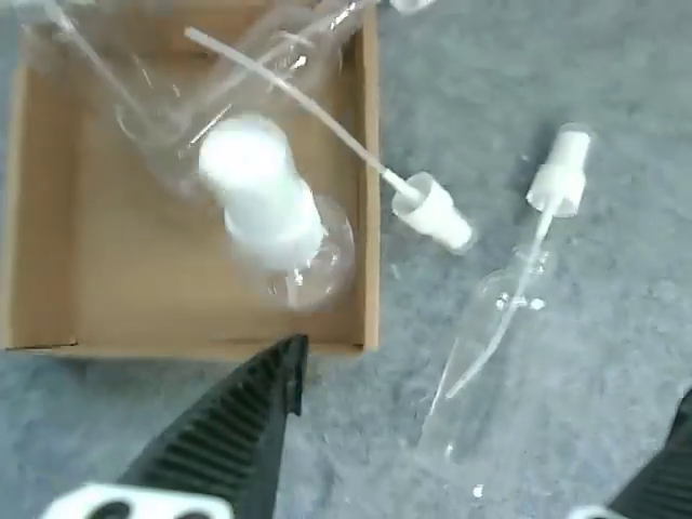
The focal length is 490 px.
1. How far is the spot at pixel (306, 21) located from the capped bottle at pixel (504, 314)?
about 6.4 inches
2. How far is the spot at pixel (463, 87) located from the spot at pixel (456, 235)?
about 3.1 inches
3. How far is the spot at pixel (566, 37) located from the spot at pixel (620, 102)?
about 1.7 inches
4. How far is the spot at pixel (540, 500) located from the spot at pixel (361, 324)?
about 4.7 inches
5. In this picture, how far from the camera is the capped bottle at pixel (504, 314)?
about 9.4 inches
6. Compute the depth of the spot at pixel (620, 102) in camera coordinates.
about 9.9 inches
